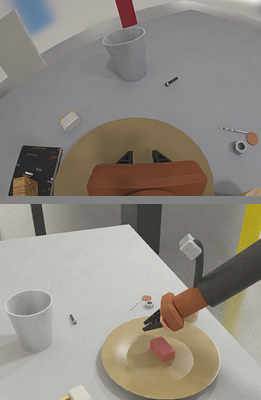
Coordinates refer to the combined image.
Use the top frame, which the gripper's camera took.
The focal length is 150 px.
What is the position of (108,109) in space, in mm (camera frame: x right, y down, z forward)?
(-44, 23, 288)

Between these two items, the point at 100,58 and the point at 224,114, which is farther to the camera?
the point at 100,58

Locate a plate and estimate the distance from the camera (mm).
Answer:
(110,150), 219 mm

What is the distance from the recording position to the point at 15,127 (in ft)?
1.06

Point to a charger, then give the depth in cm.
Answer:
(69, 121), 26.7 cm

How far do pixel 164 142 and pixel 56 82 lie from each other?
14.80 inches

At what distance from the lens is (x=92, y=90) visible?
343 mm

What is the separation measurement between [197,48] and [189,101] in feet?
0.68

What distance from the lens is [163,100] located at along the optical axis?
271 millimetres

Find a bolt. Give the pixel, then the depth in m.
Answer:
[171,81], 0.294 m

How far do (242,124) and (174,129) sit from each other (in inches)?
4.96

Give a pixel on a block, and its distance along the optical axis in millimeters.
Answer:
[25,189], 155 millimeters

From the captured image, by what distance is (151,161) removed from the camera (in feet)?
0.64

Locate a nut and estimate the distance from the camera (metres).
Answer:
(242,145), 0.168 metres

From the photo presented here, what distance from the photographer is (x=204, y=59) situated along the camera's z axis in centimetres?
33.2

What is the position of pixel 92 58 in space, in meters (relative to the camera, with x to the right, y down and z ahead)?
(-0.126, -0.131, 0.464)

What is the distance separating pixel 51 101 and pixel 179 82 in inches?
12.96

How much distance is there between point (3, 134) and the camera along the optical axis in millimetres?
317

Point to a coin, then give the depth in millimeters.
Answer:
(252, 138), 169 millimeters

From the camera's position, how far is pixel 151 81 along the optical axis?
31.8 cm

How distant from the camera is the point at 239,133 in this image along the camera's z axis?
18.6cm

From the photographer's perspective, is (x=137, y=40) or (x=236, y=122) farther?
(x=137, y=40)
